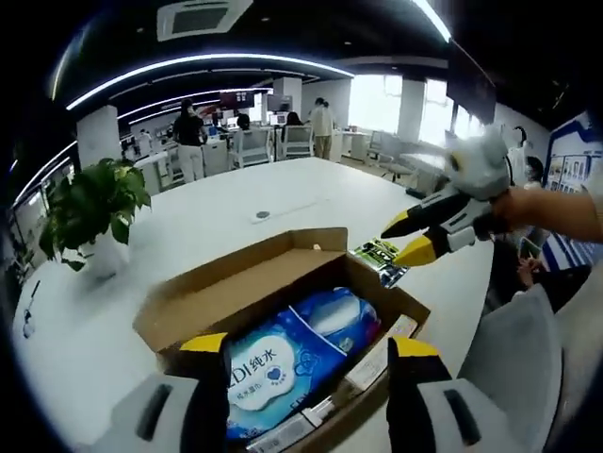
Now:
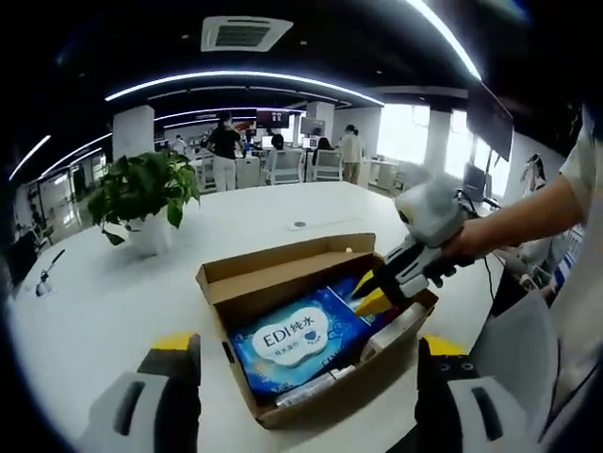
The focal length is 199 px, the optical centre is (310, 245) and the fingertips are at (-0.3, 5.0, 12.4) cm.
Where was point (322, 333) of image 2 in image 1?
[287, 370]
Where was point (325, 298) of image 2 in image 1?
[288, 323]
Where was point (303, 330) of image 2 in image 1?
[265, 368]
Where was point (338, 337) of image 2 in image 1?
[307, 374]
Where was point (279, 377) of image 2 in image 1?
[246, 421]
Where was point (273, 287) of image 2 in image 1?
[224, 318]
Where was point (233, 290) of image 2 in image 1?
[180, 324]
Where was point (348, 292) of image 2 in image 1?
[316, 310]
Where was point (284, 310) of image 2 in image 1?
[240, 343]
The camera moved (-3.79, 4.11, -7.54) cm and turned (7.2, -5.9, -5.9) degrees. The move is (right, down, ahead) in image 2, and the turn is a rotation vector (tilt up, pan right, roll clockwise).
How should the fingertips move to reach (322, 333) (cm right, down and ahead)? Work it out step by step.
Match in image 1: (287, 370)
Lens distortion: too large to triangulate
Depth ≈ 24.8 cm
Right of the camera ≈ 1.5 cm
Down from the camera ≈ 11.7 cm
Offset = (right, down, depth) - fingertips = (1.5, 11.7, 24.8) - (-0.3, 5.0, 12.4) = (1.8, 6.7, 12.4) cm
Between the fingers? no
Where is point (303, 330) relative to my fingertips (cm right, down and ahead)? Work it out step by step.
Match in image 1: (265, 368)
Lens distortion: too large to triangulate
Depth ≈ 25.2 cm
Right of the camera ≈ -1.0 cm
Down from the camera ≈ 11.5 cm
Offset = (right, down, depth) - fingertips = (-1.0, 11.5, 25.2) - (-0.3, 5.0, 12.4) = (-0.7, 6.5, 12.8) cm
Between the fingers? no
